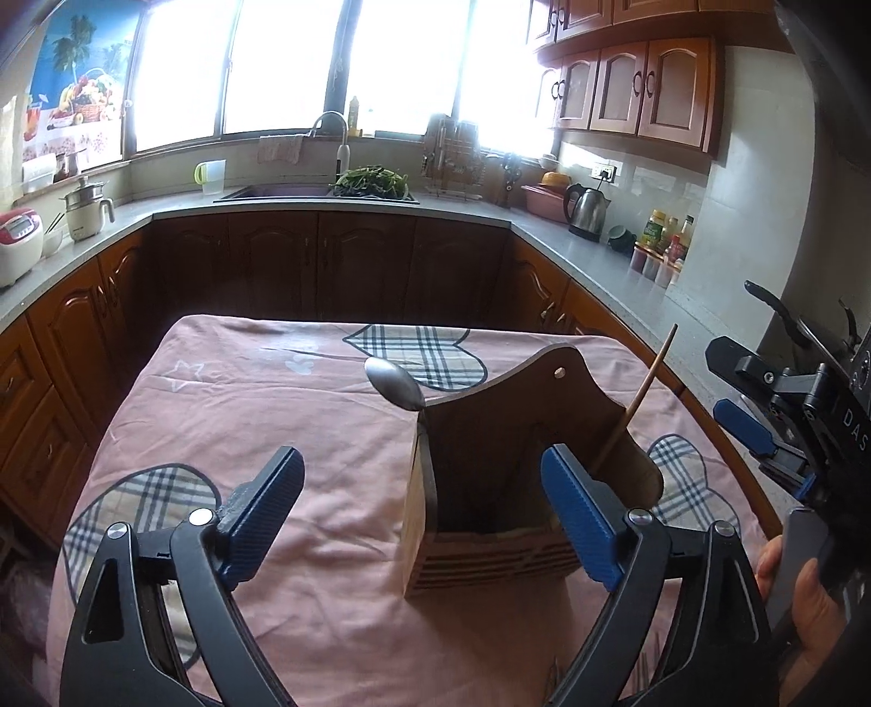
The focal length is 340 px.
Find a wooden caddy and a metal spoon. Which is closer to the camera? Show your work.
Wooden caddy: at (488, 442), depth ≈ 18.6 cm
Metal spoon: at (388, 379), depth ≈ 15.8 cm
Depths: 15.8 < 18.6
Closer to the camera: metal spoon
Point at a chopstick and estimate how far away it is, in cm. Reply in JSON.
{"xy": [621, 426], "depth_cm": 18.8}
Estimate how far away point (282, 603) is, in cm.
17.6
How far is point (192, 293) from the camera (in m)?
1.129
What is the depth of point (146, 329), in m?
1.002
